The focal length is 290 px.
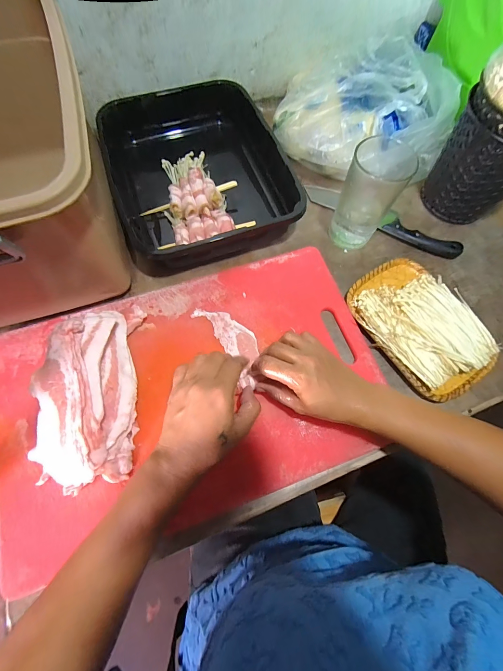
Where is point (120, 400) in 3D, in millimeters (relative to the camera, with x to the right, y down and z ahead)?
(-139, 69, 314)

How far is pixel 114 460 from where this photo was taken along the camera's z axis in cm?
30.8

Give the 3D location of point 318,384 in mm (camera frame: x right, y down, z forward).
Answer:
(64, 47, 282)

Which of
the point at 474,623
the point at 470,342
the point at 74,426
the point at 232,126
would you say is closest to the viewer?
the point at 474,623

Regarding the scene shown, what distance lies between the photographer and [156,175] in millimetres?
515

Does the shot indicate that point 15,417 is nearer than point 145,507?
No

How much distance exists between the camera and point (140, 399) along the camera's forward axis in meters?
0.34

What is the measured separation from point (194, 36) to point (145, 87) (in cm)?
10.2

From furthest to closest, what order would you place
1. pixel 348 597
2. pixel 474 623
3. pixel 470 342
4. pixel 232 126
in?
pixel 232 126 > pixel 470 342 > pixel 348 597 > pixel 474 623

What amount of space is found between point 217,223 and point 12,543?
0.42 metres

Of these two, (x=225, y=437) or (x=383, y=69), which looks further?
(x=383, y=69)

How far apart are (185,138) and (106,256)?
0.31m

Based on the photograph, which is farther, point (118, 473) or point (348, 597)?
point (118, 473)

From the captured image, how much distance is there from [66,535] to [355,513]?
43.7cm

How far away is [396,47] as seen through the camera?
0.40 metres

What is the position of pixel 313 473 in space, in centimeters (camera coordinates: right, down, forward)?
(6.7, 15.0, 32.1)

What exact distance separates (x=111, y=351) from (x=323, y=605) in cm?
29.7

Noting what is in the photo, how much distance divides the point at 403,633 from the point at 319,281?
34.0 cm

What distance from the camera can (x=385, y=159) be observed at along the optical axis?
0.41m

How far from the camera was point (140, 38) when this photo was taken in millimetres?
408

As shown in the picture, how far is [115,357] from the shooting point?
0.33m

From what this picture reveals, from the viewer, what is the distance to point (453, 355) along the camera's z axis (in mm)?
350

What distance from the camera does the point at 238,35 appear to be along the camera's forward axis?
0.44m
